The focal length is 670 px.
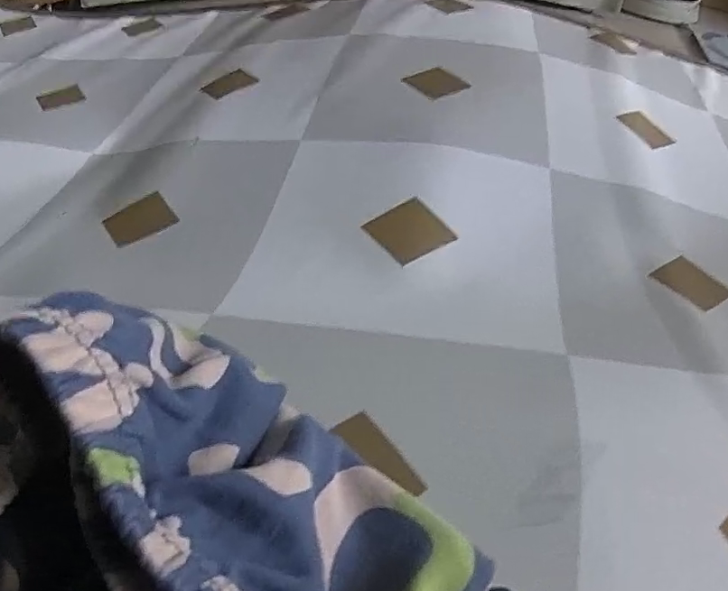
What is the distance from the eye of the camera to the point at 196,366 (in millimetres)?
218

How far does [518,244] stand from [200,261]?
180 mm

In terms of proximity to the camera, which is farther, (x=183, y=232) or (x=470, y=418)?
(x=183, y=232)

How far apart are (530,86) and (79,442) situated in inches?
19.12

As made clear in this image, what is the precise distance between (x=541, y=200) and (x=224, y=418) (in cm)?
28.6

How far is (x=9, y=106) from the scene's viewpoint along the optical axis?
0.553 m

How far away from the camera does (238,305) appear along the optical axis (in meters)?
0.338

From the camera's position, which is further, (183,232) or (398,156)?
(398,156)

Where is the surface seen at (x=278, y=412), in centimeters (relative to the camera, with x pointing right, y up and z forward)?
(-2.9, -3.9, 22.2)

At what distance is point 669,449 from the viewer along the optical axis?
0.246 metres

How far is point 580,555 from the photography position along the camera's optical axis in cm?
21.3

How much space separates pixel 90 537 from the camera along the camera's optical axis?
0.134 meters

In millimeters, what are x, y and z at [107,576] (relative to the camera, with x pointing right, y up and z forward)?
(-56, -60, 130)

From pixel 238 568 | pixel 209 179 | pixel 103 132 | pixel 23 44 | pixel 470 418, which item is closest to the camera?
pixel 238 568

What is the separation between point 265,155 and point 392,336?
7.83 inches

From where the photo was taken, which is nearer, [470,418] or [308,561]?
[308,561]

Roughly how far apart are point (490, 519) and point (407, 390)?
0.070 meters

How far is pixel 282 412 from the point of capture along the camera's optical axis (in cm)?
22.4

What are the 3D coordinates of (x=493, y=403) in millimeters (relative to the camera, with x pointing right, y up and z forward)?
(53, -43, 269)

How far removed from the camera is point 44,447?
14.8 cm

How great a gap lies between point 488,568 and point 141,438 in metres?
0.116

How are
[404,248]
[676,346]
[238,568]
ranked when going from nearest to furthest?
[238,568], [676,346], [404,248]

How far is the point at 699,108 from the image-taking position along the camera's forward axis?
0.568m
